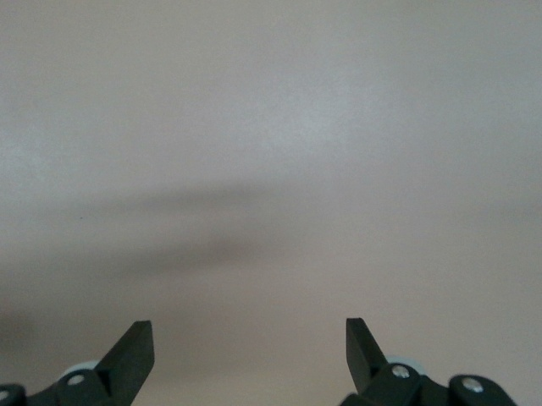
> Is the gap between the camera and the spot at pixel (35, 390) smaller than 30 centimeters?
No.
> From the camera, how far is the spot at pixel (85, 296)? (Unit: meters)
~0.558 meters.
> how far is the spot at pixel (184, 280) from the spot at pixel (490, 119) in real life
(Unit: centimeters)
~57.8 centimeters.
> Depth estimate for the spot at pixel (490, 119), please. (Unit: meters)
~0.534 meters.
